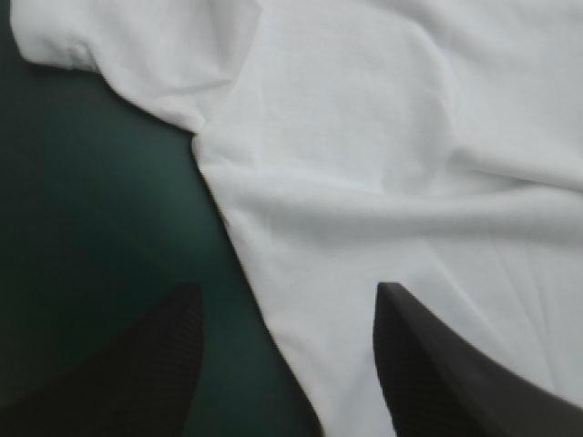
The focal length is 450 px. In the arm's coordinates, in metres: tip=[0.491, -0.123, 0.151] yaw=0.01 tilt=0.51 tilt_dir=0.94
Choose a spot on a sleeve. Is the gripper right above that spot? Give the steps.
Sleeve: pixel (170, 55)
Spot straight below the gripper: (238, 279)
Offset right in the picture ≈ -0.025 m
Offset up in the picture ≈ 0.091 m
Picture right, in the arm's axes = (cos(yaw), sin(yaw)) = (cos(0.01), sin(0.01)) = (1.000, 0.010)
Picture up, in the arm's axes = (-sin(yaw), cos(yaw)) = (-0.010, 1.000)
Move = offset right × picture right + offset up × picture up = -0.025 × (1.000, 0.010) + 0.091 × (-0.010, 1.000) = (-0.026, 0.091) m
New position = tip + move = (0.491, -0.123) + (-0.026, 0.091) = (0.465, -0.032) m
Length of the move = √((-0.026)² + 0.091²) = 0.095 m
Lined up (within 0.02 m)? 0.095 ≥ 0.02, so no
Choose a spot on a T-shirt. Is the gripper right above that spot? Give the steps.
T-shirt: pixel (387, 140)
Spot straight below the gripper: (238, 279)
Offset right in the picture ≈ 0.072 m
Offset up in the picture ≈ 0.059 m
Picture right, in the arm's axes = (cos(yaw), sin(yaw)) = (cos(0.01), sin(0.01)) = (1.000, 0.010)
Picture up, in the arm's axes = (-sin(yaw), cos(yaw)) = (-0.010, 1.000)
Move = offset right × picture right + offset up × picture up = 0.072 × (1.000, 0.010) + 0.059 × (-0.010, 1.000) = (0.071, 0.060) m
New position = tip + move = (0.491, -0.123) + (0.071, 0.060) = (0.562, -0.063) m
Length of the move = √(0.071² + 0.060²) = 0.093 m
Lined up (within 0.02 m)? 0.093 ≥ 0.02, so no
